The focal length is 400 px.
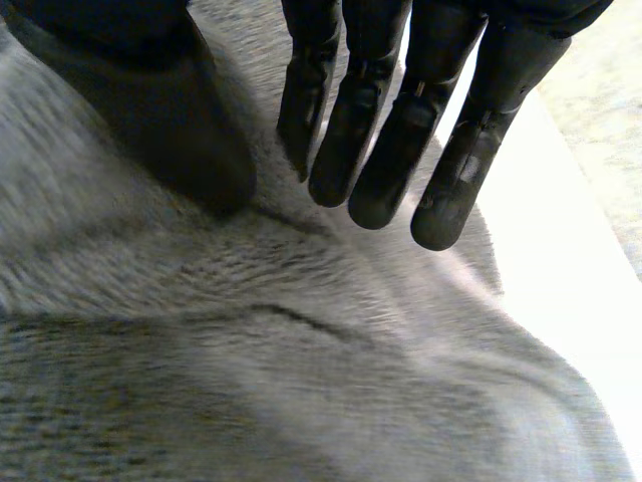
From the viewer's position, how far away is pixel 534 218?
0.372 meters

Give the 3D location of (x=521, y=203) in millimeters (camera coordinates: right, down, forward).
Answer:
(192, -32, 370)

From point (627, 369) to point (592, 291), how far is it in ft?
0.235

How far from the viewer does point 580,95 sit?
56.9cm

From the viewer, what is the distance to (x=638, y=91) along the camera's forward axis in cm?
50.9

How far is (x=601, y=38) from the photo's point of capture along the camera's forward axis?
22.11 inches

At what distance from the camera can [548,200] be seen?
0.418 metres

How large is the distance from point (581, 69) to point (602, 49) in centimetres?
3.3

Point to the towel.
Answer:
[300, 381]

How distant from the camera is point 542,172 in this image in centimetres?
44.8

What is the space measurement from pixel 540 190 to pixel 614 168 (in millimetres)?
188

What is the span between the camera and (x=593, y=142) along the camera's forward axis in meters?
0.542

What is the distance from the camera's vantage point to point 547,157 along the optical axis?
1.597ft

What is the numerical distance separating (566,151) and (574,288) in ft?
0.939

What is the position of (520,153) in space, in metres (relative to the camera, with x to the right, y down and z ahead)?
(0.223, -0.093, 0.433)
